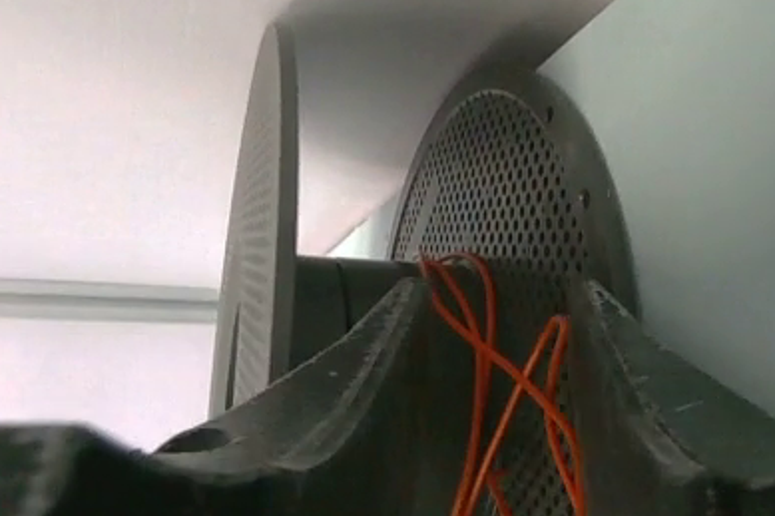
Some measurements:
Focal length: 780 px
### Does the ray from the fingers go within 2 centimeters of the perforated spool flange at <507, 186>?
no

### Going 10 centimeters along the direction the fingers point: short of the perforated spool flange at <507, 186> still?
no

